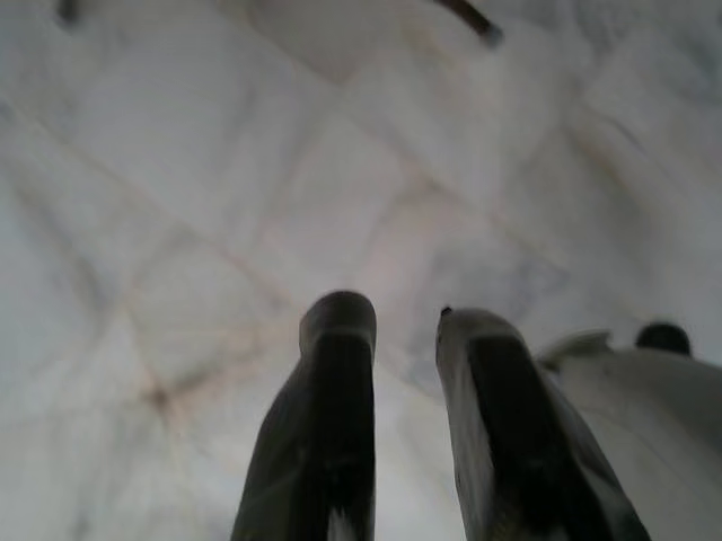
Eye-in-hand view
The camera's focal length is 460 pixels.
Input: From the surface at x=459, y=227, how far is the surface at x=341, y=188?
Output: The distance separating the surface at x=459, y=227 and the surface at x=341, y=188 is roughly 6.9 in.
Input: Depth estimate for the surface at x=353, y=122, please.
Output: From the viewpoint of this photo, the surface at x=353, y=122 is 25.9 in away.
Input: Distance of the surface at x=455, y=207 from the lens?
Output: Measured from the camera, the surface at x=455, y=207 is 25.1 in away.
Input: What's the depth to the surface at x=459, y=227?
Output: The camera is separated from the surface at x=459, y=227 by 25.0 in.
Input: Distance from the surface at x=353, y=122 to the surface at x=477, y=275?
Output: The direct distance between the surface at x=477, y=275 and the surface at x=353, y=122 works out to 11.0 in.
Input: Determine whether the surface at x=584, y=170 is positioned at a distance of less than 10 in from the camera. (yes/no)
Output: no
